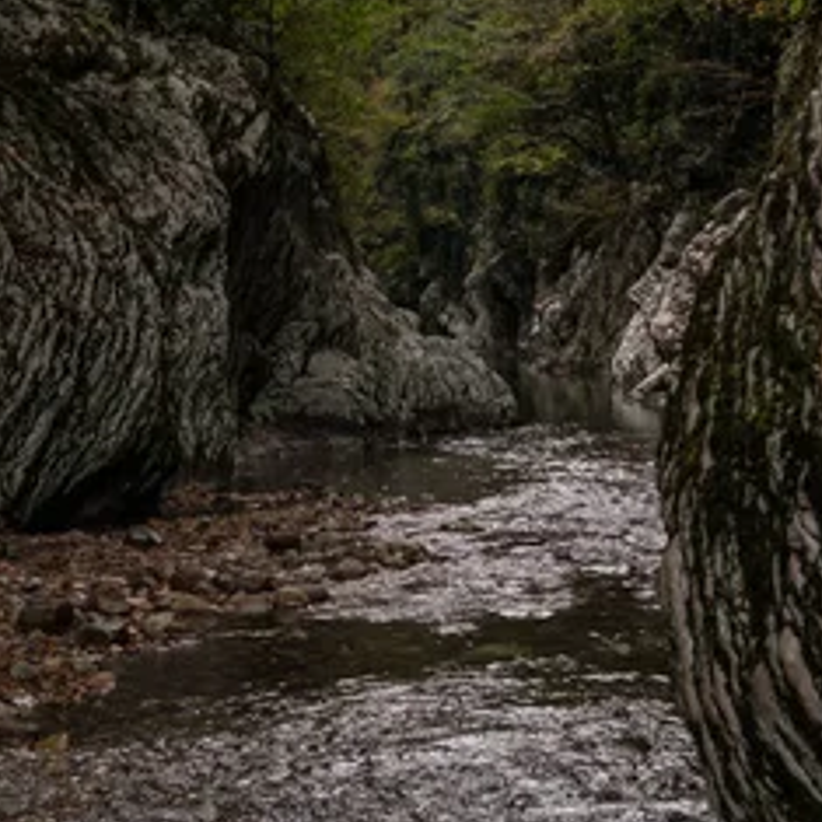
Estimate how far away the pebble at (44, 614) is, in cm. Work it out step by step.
Edge pixels: (16, 614), (81, 614)
Physical size ≈ 37.3 cm
Apparent size = 81 − 16 = 65 px
Focal length ≈ 1360 px
Distance from the camera = focal length × physical size / apparent size = 1360 × 37.3 / 65 = 780.4 cm
